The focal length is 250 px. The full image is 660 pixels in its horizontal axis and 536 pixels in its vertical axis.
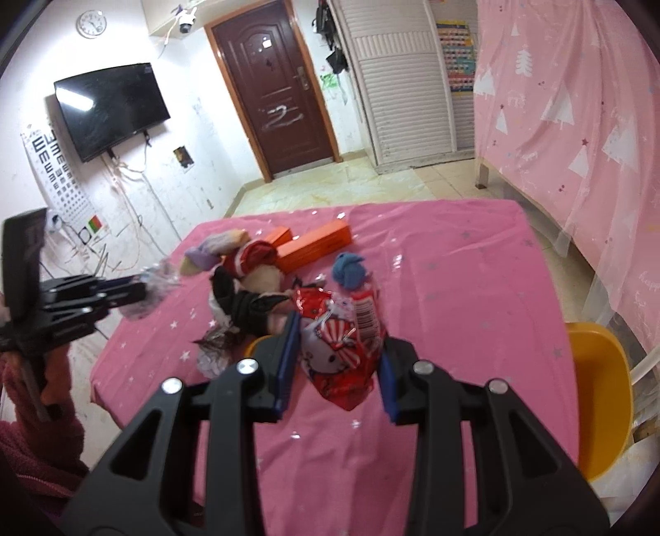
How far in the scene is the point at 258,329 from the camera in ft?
0.64

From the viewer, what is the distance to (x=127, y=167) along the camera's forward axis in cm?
107.8

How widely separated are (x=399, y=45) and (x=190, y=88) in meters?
1.96

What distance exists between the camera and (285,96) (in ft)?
7.24

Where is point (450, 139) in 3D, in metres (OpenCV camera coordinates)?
(1.046, -1.083, 1.932)

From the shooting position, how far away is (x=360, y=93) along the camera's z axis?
1.69 metres

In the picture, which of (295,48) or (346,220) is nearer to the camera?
(346,220)

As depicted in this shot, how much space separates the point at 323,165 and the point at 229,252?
2.66 m

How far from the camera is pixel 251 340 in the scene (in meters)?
0.23

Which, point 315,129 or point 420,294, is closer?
point 420,294

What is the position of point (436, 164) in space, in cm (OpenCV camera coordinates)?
(92.3, -86.3, 206.3)

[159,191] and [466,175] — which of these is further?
[466,175]

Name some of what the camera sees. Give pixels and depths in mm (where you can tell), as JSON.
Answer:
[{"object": "yellow bin", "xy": [598, 396]}, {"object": "red Hello Kitty wrapper", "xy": [342, 346], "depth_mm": 104}, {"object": "blue yarn ball", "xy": [349, 270], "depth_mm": 237}]

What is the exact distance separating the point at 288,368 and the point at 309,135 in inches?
109.74

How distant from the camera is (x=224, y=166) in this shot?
241.3cm

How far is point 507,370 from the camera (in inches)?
5.62

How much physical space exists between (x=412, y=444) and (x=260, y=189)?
2.85 metres

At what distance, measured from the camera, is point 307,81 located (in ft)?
6.91
